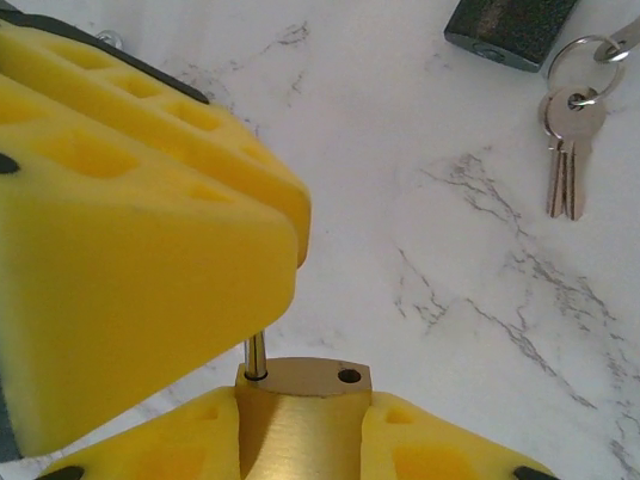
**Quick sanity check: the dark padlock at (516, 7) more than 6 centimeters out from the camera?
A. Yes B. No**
A

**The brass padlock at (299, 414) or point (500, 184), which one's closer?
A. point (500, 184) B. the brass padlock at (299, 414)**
B

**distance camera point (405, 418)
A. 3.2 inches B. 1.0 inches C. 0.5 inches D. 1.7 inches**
A

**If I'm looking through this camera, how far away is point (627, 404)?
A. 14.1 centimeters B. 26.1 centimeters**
A

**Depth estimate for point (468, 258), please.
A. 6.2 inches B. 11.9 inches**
A

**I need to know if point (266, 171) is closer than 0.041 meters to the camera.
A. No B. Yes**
A

